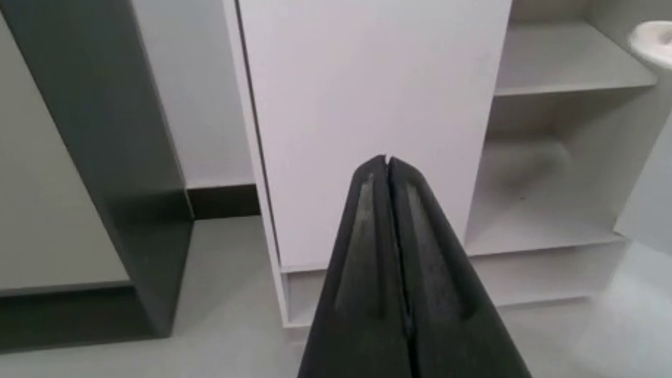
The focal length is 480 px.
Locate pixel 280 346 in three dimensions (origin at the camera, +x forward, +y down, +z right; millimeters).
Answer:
(681, 224, -79)

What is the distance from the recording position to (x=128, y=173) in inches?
23.75

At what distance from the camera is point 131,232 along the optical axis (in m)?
0.59

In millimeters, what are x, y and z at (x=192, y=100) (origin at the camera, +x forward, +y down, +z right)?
(749, -137, -222)

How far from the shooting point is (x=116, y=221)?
0.56 m

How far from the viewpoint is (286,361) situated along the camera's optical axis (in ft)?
2.17

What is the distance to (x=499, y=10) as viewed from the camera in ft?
1.40

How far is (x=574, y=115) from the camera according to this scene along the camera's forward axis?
2.385 feet

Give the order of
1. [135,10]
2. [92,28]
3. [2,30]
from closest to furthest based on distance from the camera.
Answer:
[2,30], [92,28], [135,10]

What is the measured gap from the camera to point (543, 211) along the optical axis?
2.197 ft

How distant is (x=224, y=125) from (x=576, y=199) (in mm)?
549

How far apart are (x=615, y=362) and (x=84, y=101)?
2.428 ft

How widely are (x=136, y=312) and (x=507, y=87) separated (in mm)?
566

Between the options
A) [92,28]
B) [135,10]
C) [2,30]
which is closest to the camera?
[2,30]

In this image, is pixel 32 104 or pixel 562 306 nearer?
pixel 32 104

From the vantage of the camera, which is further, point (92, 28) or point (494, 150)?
point (494, 150)

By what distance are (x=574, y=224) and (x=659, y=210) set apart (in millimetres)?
103

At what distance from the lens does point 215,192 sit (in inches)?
33.39

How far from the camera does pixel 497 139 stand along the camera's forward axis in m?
0.78

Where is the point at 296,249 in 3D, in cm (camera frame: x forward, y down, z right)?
(59.3, 7.5, -4.9)

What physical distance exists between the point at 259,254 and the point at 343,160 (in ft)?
1.17

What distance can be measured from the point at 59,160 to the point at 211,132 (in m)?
0.32
